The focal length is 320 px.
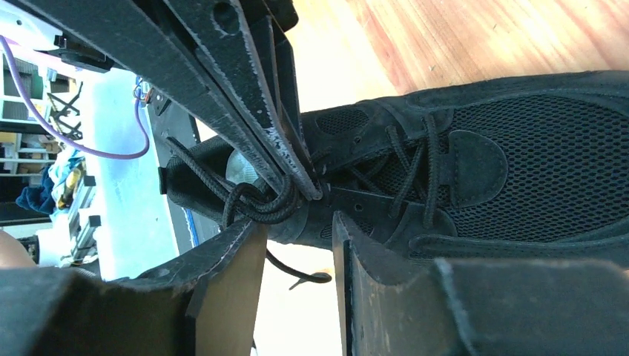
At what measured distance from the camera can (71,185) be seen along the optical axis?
1045 millimetres

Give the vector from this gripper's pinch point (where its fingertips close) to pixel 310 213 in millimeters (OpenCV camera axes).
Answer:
(5, 0, 7)

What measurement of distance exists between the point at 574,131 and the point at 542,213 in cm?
3.0

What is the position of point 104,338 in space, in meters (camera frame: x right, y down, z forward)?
(-0.026, 0.020, 0.040)

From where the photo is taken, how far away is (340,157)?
0.149 m

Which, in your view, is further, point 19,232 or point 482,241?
point 19,232

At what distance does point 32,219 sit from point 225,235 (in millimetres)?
4428

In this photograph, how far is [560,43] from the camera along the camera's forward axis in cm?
15.9

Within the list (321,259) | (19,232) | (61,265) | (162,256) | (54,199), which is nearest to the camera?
(321,259)

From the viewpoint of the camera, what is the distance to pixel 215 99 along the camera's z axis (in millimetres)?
109

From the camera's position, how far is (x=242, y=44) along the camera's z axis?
0.325 feet

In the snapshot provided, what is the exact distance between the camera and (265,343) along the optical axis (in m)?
0.325

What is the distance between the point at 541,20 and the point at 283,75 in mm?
138

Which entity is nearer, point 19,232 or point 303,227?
point 303,227

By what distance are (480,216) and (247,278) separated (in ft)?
0.293

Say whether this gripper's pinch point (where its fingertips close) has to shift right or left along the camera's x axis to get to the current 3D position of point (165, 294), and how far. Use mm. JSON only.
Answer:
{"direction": "left", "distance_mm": 16}

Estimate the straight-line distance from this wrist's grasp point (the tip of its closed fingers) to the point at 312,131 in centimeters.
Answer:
4.4

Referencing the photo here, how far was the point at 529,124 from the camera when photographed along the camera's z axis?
0.114 metres

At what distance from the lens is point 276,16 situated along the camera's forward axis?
0.471 feet

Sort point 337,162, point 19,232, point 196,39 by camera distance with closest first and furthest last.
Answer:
point 196,39
point 337,162
point 19,232

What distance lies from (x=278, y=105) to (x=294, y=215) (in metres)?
0.057

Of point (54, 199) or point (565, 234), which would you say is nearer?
point (565, 234)

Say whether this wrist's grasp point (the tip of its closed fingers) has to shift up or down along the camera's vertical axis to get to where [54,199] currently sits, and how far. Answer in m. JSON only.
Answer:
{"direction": "down", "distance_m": 0.064}

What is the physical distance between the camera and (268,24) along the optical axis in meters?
0.132

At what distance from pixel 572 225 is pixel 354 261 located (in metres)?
0.083

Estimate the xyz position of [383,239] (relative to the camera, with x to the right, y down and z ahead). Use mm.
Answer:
(34, 30, 152)

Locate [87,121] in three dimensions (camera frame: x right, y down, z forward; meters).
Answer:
(-0.625, -0.154, 0.883)
